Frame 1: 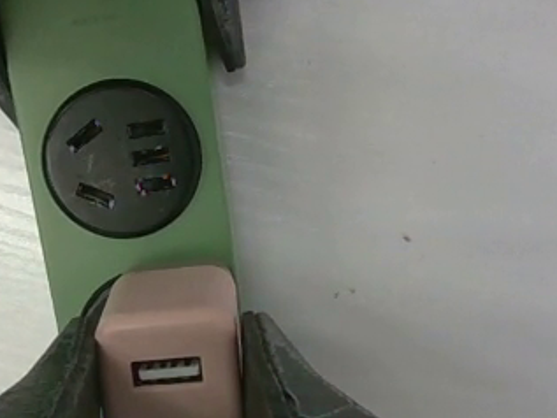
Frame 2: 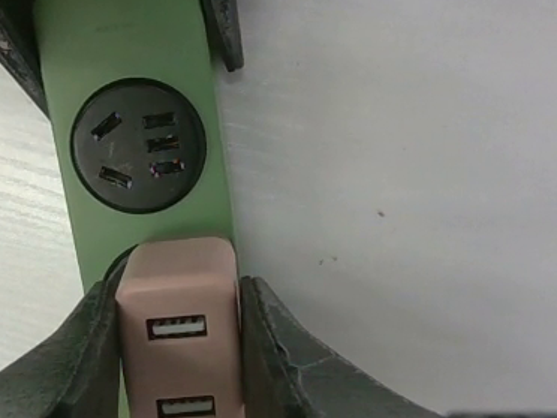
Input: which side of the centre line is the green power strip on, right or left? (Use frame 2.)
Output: Left.
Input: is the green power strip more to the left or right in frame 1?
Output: Left.
